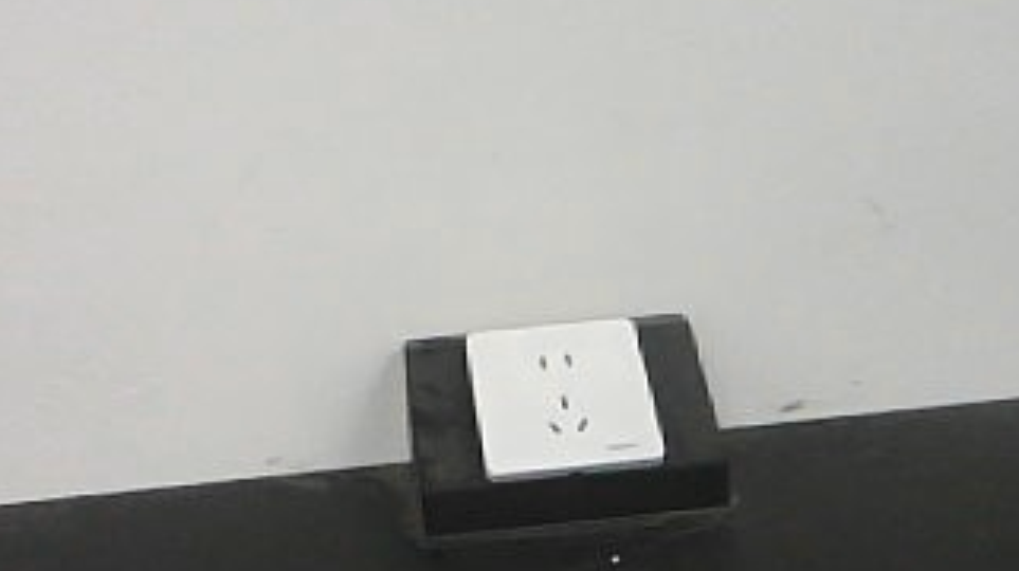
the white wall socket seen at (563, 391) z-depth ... 75.7cm
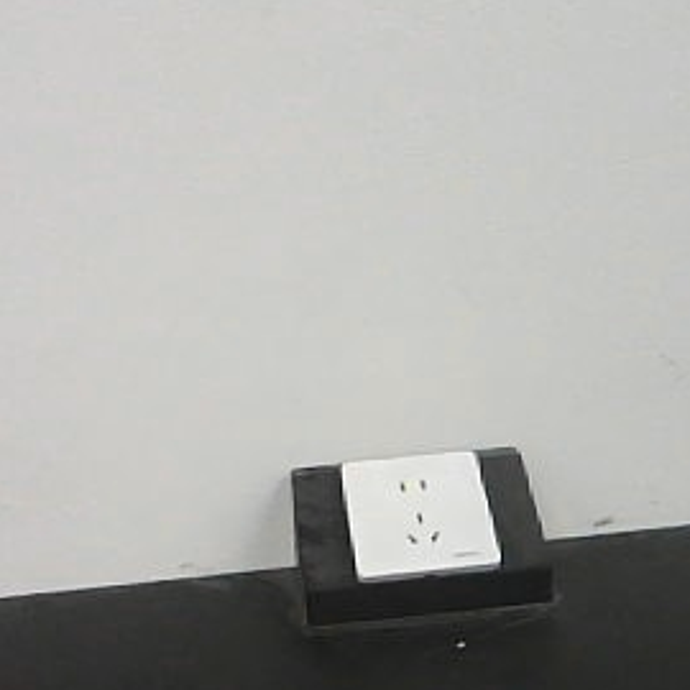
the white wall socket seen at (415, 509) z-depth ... 75.8cm
